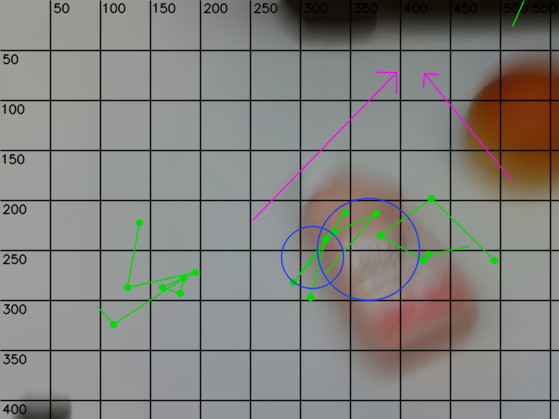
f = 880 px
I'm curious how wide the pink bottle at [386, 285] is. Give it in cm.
5.0 cm.

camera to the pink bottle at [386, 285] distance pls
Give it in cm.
40.7 cm.

